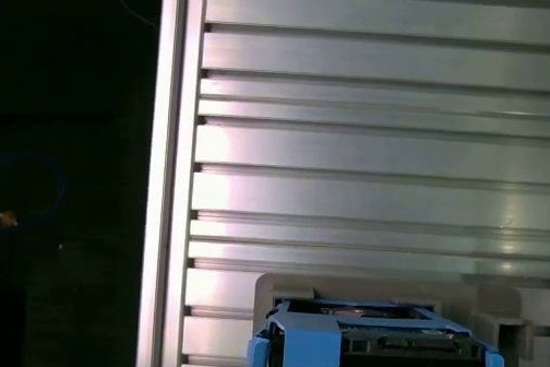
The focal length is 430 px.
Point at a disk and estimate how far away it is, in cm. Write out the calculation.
Location: (373, 351)
Edges: (253, 338), (498, 351)
Apparent size = √((498 - 253)² + (351 - 338)²) = 245 px
Physical size ≈ 11.2 cm
Depth = focal length × physical size / apparent size = 430 × 11.2 / 245 = 19.7 cm
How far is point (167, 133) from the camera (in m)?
0.359
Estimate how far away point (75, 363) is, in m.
1.156
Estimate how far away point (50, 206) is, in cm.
117.1
